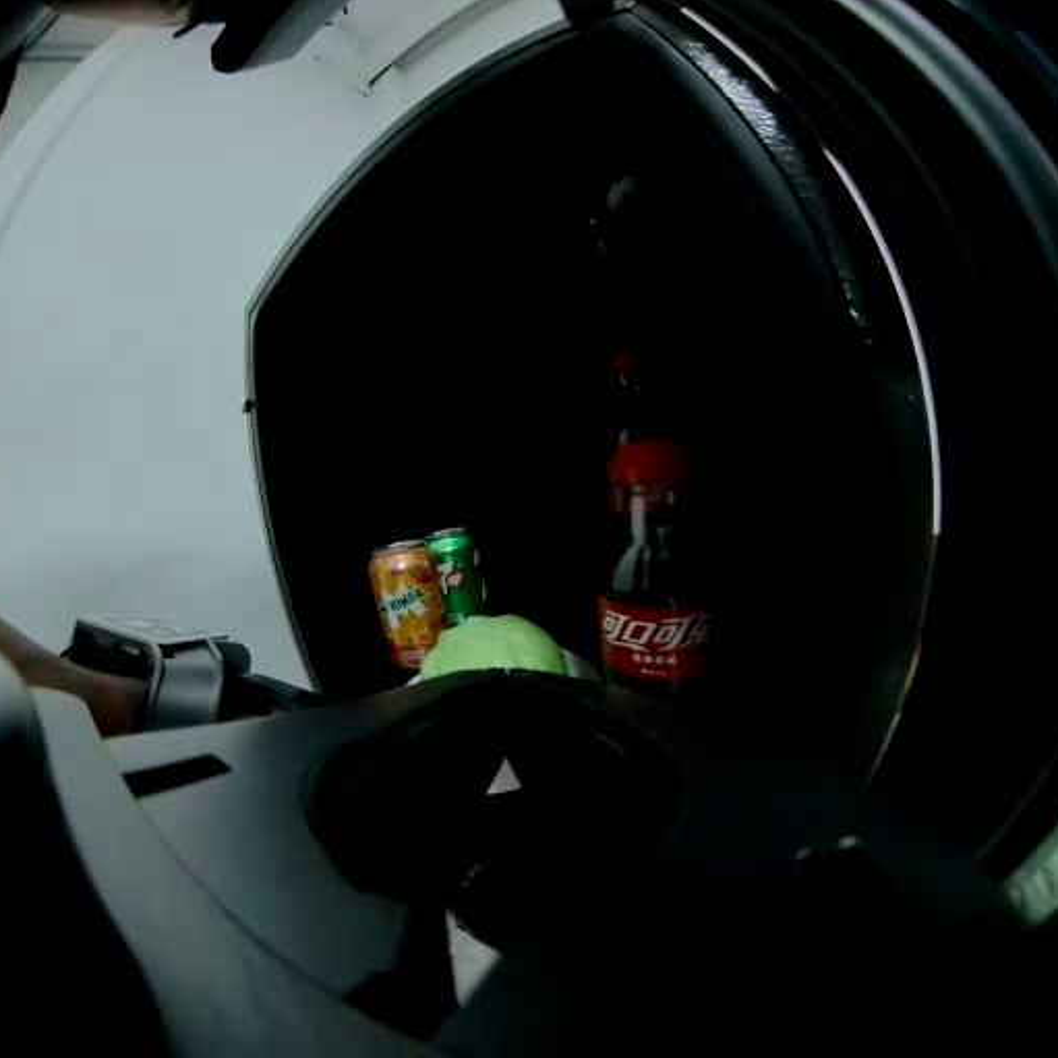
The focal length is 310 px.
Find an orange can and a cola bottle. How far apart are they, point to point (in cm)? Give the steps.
Orange can: pixel (402, 599), depth ≈ 25.7 cm
Cola bottle: pixel (649, 599), depth ≈ 11.3 cm
Difference in the image plane ≈ 14.9 cm
Depth difference = 25.7 - 11.3 = 14.4 cm
Distance = sqrt(difference in the image plane^2 + depth difference^2) = sqrt(14.9^2 + 14.4^2) = 20.7 cm
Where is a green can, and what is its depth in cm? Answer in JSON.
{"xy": [454, 574], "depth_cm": 31.1}
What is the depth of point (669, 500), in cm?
11.8
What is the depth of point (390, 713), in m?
0.066
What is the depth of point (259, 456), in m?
0.213
